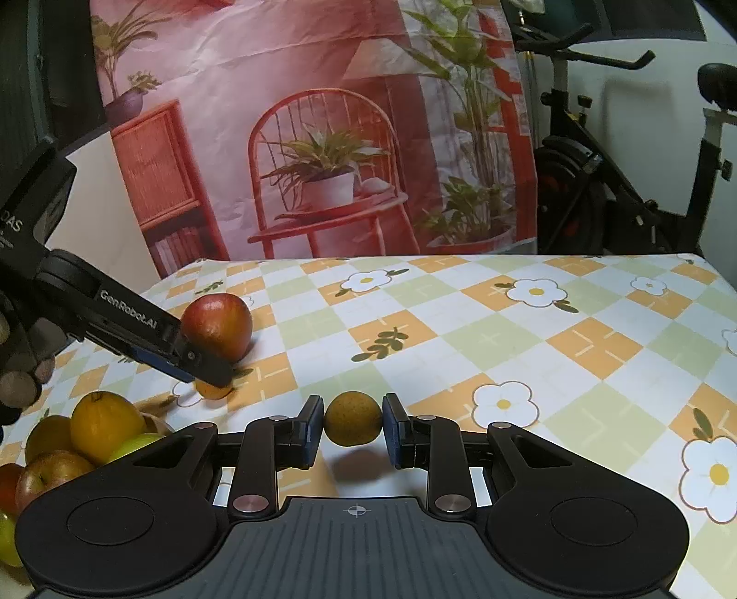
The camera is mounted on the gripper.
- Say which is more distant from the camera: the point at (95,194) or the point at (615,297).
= point at (95,194)
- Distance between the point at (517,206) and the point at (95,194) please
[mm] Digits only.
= 1591
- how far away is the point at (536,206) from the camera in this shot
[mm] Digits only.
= 1146
